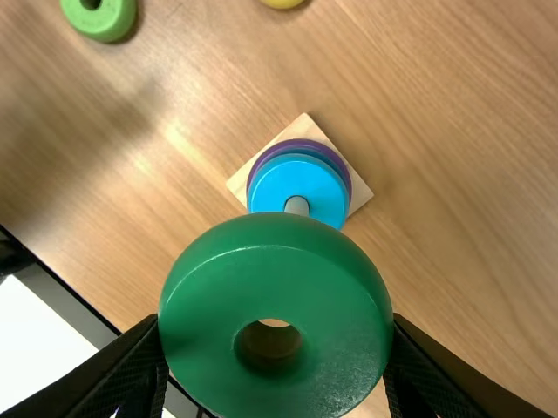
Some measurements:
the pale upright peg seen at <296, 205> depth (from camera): 7.6 in
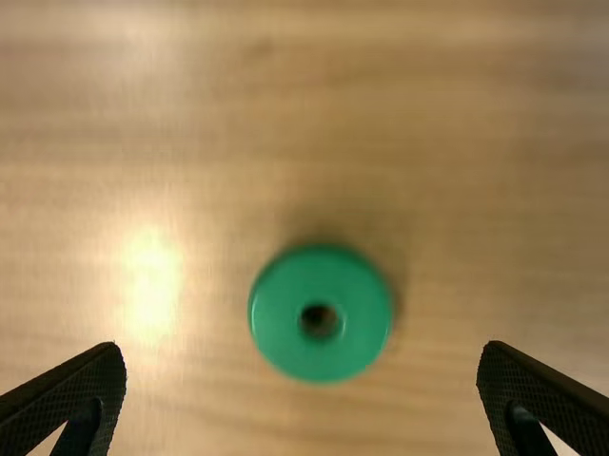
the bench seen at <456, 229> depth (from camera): 6.0 in
